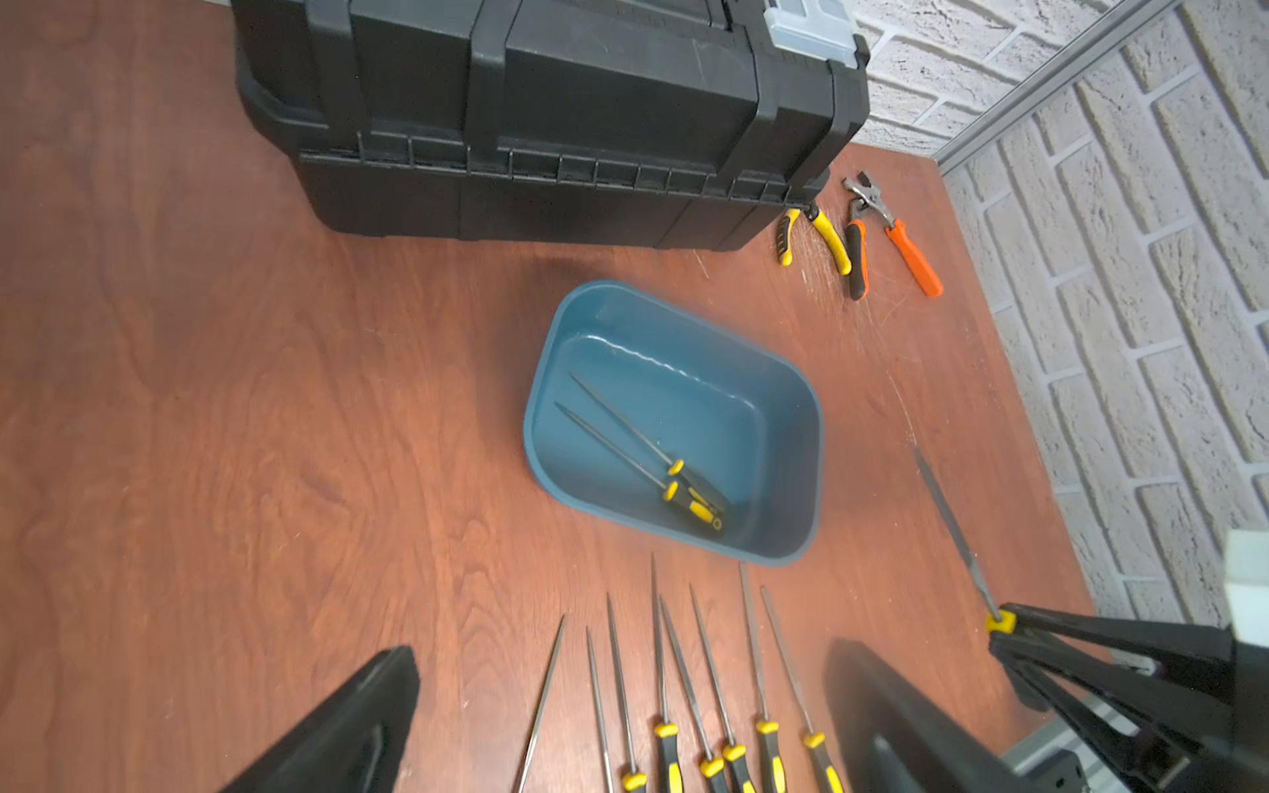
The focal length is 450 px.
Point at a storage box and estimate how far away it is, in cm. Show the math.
Location: (615, 122)
Edges: (254, 125), (860, 125)
Size in the image = 860 - 254 = 606 px
Physical size ≈ 38.8 cm
Depth = focal length × physical size / size in the image = 450 × 38.8 / 606 = 28.8 cm
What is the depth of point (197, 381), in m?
0.285
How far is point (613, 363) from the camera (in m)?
0.394
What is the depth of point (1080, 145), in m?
0.588
